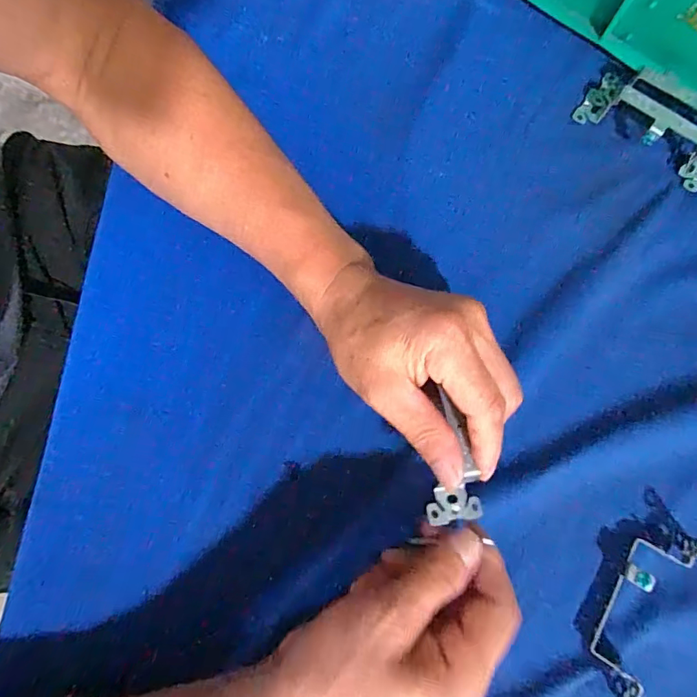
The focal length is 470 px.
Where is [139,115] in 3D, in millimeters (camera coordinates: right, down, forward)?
(-124, -139, 274)

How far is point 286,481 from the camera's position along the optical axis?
12.76 inches

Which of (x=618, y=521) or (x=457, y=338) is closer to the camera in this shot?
(x=457, y=338)

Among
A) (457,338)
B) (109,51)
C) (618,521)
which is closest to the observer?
(457,338)

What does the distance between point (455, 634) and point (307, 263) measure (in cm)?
20.3

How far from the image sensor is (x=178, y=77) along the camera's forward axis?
27.2 centimetres

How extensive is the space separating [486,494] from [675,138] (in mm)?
286

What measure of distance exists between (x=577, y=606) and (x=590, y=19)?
41.0 cm

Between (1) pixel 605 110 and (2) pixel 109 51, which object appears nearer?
(2) pixel 109 51

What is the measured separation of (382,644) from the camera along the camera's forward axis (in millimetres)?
231

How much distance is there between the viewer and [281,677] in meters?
0.238

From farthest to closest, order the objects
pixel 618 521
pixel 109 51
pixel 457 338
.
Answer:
1. pixel 618 521
2. pixel 109 51
3. pixel 457 338

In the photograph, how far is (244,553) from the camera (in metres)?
0.313

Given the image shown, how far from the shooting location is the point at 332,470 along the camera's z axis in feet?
1.053

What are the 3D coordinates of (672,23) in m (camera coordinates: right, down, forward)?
(0.224, -0.225, 0.297)

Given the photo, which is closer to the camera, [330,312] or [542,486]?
[330,312]

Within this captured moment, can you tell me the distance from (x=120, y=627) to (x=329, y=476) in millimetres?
149

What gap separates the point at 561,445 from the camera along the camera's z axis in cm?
30.8

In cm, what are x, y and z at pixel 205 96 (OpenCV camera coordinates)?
(-8.6, -15.2, 27.3)

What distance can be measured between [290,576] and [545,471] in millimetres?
173

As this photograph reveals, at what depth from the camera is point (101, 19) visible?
0.258m

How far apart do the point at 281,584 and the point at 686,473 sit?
0.267 m

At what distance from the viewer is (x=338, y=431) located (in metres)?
0.324
